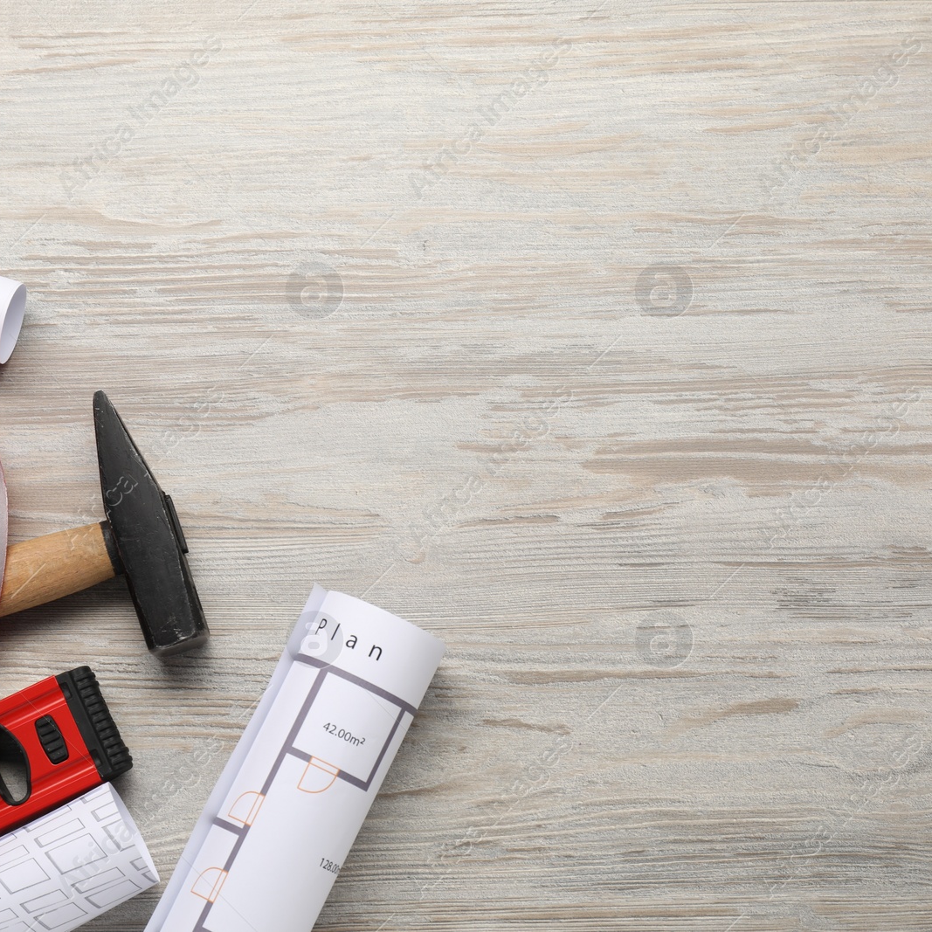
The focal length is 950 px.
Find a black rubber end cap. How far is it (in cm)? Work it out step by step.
Position in the image: (95, 721)
Opposite edges: (71, 670), (119, 776)
Apparent size = sqrt((119 - 71)**2 + (776 - 670)**2) = 116 px
Real size ~ 5.2 cm
Depth = focal length * real size / apparent size = 950 * 5.2 / 116 = 42.6 cm
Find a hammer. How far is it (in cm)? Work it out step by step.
Position in the image: (117, 548)
Opposite edges: (92, 397), (156, 654)
Apparent size = sqrt((156 - 92)**2 + (654 - 397)**2) = 265 px
Real size ~ 11.8 cm
Depth = focal length * real size / apparent size = 950 * 11.8 / 265 = 42.3 cm
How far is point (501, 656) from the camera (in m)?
0.452
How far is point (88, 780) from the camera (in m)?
0.423
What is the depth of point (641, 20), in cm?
48.6
